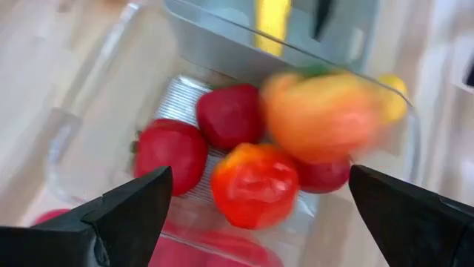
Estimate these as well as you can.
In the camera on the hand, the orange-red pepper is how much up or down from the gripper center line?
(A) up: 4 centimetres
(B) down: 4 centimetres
B
